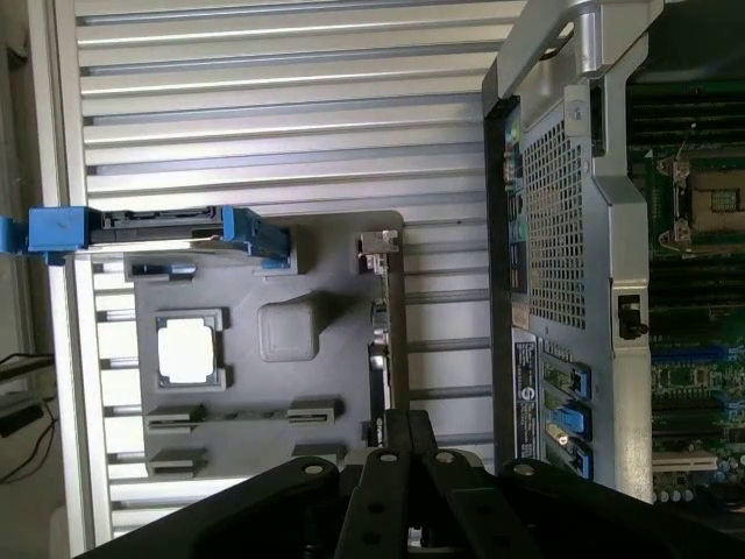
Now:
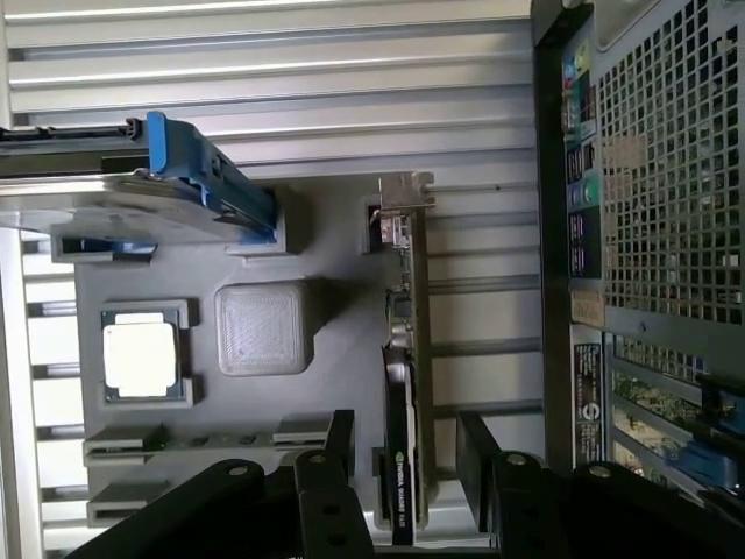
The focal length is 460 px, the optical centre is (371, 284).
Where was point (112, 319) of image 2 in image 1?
[164, 324]
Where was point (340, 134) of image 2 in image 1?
[337, 181]
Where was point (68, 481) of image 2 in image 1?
[127, 449]
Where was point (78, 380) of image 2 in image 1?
[136, 370]
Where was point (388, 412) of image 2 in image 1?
[371, 390]
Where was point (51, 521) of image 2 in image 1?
[115, 479]
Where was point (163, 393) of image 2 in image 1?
[203, 379]
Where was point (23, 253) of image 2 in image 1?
[93, 273]
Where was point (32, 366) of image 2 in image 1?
[100, 359]
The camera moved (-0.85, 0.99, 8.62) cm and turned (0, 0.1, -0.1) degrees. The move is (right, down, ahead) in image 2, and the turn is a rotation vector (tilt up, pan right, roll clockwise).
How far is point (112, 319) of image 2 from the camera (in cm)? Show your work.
In image 1: (164, 324)
Lens distortion: small
With the camera's turn undone = (164, 324) rotated by (0, -0.1, 0.1) degrees = (163, 324)
Parallax in x = 163 - 112 = 51 px
Pixels from centre = 163 - 371 = -208 px
Depth = (focal length * move right - pixels from centre * move ahead) / parallax = (460 * (-0.85) - (-208) * 8.62) / 51 = (-391 - (-1792.96)) / 51 = 1401.96 / 51 = 27.5 cm
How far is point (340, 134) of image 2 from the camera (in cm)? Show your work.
In image 1: (337, 181)
Lens distortion: small
With the camera's turn undone = (337, 181) rotated by (0, -0.1, 0.1) degrees = (336, 181)
Parallax in y = 181 - 134 = 47 px
Pixels from centre = 181 - 284 = -103 px
Depth = (focal length * move down - pixels from centre * move ahead) / parallax = (460 * 0.99 - (-103) * 8.62) / 47 = (455.4 - (-887.86)) / 47 = 1343.26 / 47 = 28.6 cm
